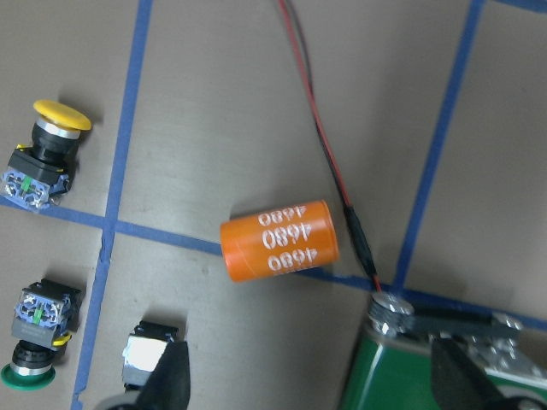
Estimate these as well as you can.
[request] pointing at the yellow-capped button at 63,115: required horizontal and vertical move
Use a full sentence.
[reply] To face the yellow-capped button at 63,115 head-on, the hand should translate 0.152 m left and 0.105 m up.
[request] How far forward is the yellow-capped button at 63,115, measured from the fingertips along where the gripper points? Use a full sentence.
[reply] Along the tool axis, the yellow-capped button at 63,115 sits beyond the tool tip by 0.110 m.
